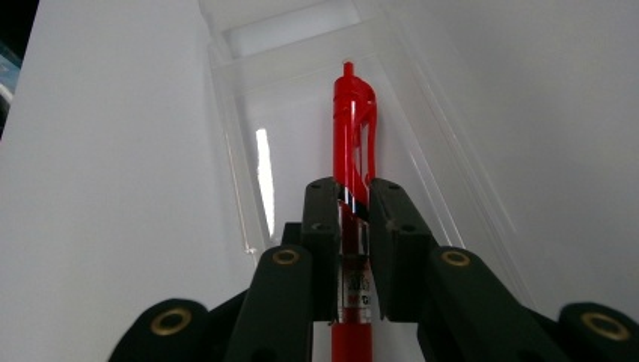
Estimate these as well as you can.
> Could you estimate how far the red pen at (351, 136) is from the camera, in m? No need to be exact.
0.10 m
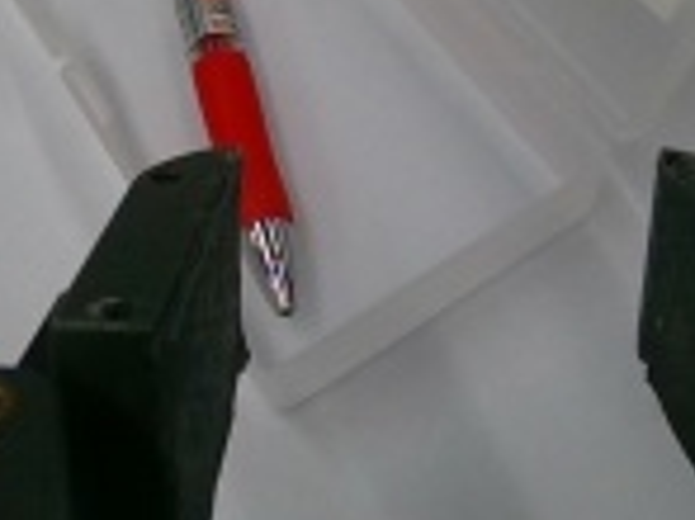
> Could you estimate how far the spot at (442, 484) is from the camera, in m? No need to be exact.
0.17 m
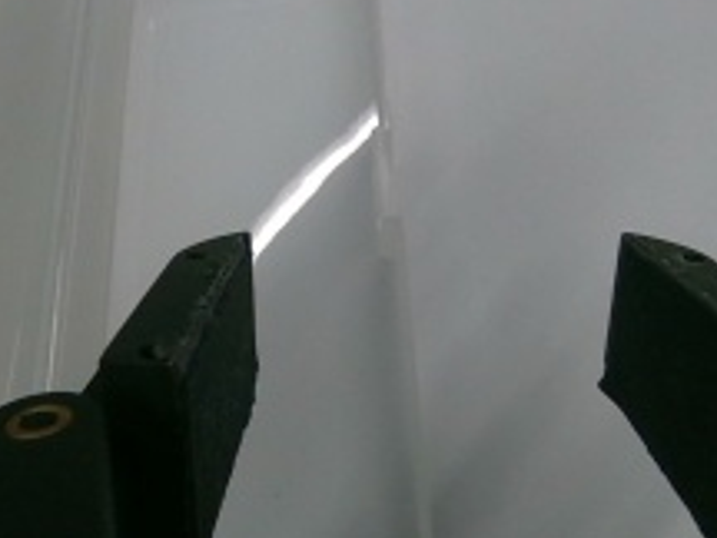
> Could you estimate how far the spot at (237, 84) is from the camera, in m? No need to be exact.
0.19 m
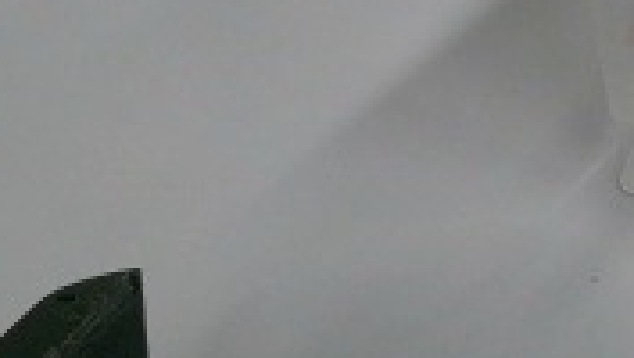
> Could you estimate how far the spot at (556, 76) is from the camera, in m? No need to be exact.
0.22 m
